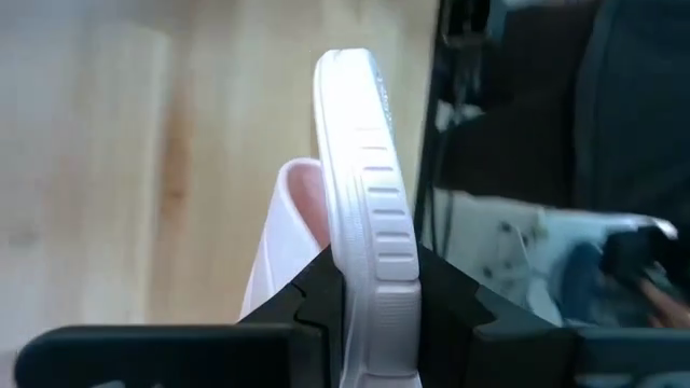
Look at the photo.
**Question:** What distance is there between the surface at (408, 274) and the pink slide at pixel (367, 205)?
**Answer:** 0.7 in

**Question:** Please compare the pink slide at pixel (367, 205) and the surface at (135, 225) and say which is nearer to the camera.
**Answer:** the pink slide at pixel (367, 205)

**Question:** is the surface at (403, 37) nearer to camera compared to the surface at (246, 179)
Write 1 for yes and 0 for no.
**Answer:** 0

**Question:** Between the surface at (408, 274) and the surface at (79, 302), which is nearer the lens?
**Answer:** the surface at (408, 274)

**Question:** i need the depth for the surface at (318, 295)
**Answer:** 2.7 in

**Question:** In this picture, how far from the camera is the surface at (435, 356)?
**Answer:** 2.8 in

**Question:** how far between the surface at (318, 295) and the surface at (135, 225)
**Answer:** 5.9 in

